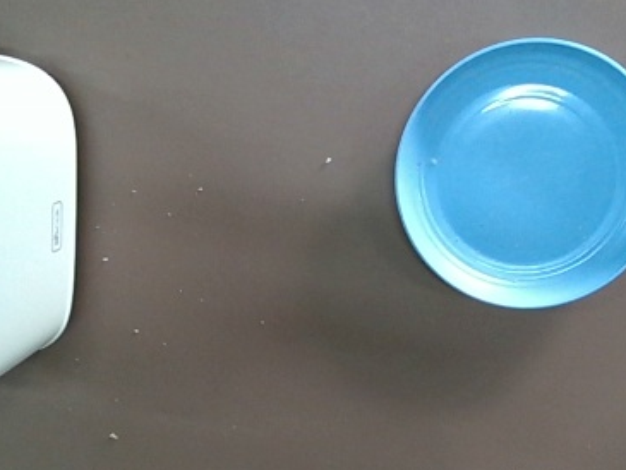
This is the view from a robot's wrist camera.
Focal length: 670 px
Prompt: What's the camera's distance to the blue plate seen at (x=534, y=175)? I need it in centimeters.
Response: 49.0 cm

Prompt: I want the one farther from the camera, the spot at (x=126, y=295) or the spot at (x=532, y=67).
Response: The spot at (x=126, y=295)

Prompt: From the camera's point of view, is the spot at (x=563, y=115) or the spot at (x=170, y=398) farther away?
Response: The spot at (x=170, y=398)

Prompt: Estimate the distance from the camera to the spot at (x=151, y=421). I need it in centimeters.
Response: 58.1 cm

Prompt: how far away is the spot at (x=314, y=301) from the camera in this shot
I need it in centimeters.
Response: 54.0 cm

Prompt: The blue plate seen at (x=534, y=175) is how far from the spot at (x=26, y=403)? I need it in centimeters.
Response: 46.6 cm

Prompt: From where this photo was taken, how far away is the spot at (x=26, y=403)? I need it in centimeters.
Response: 59.2 cm

